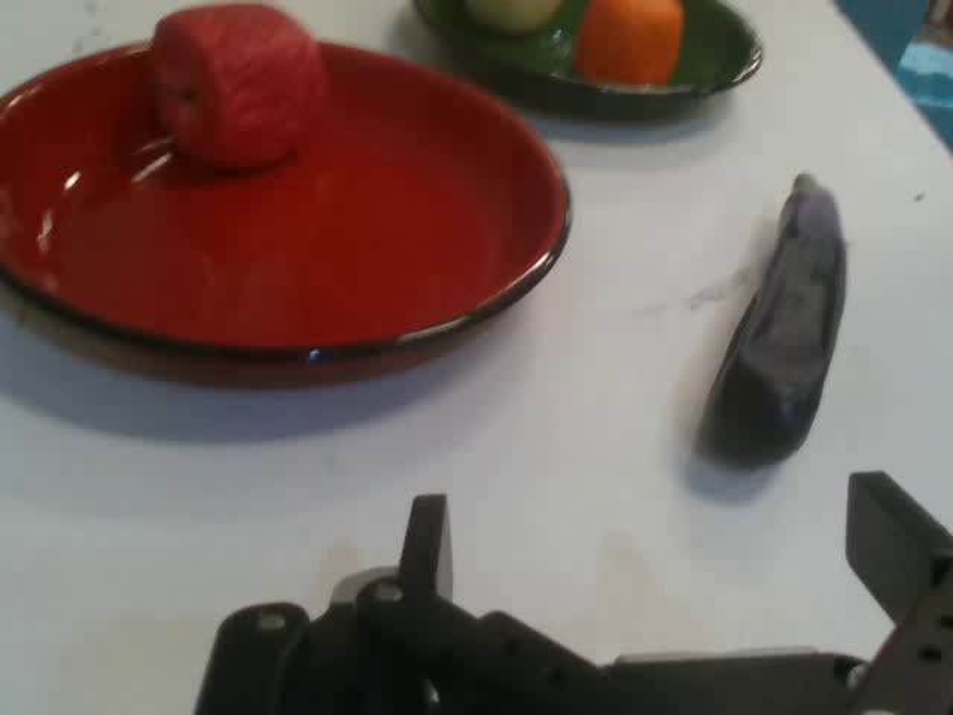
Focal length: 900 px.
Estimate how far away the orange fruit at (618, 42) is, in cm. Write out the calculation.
True span ≈ 6.5 cm
Opposite edges: (578, 42), (681, 42)
Span in pixels = 681 - 578 = 103 px
Distance = focal length · true span / span in pixels = 900 · 6.5 / 103 = 56.8 cm
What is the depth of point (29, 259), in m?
0.34
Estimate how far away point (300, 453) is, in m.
0.31
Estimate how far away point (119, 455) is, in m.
0.30
